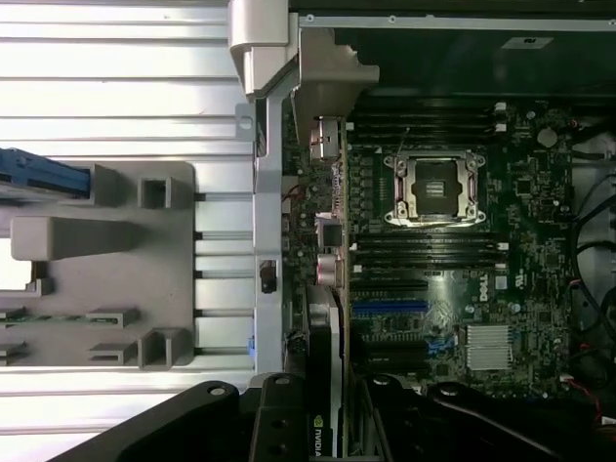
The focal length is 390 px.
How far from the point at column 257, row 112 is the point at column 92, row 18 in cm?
27.9cm
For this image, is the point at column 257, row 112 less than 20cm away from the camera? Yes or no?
No
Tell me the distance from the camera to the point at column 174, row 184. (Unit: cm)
35.7cm
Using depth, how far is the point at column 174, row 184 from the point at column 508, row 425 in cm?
33.2cm
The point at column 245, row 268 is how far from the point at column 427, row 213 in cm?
19.1cm
